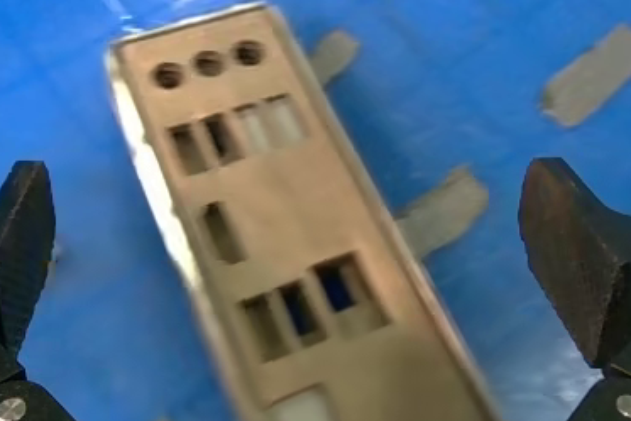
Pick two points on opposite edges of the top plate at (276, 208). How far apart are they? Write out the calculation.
True span ≈ 4.8 cm
Edge pixels: (201, 324), (394, 222)
Span in the image = sqrt((394 - 201)^2 + (324 - 222)^2) = 218 px
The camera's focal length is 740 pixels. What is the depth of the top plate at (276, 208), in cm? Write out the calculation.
Distance = focal length * true span / span in the image = 740 * 4.8 / 218 = 16.3 cm
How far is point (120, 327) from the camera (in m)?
0.16
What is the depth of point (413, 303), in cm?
15.5
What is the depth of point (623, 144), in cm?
19.5
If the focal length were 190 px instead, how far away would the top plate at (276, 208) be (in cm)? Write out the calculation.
Distance = focal length * true span / span in the image = 190 * 4.8 / 218 = 4.2 cm
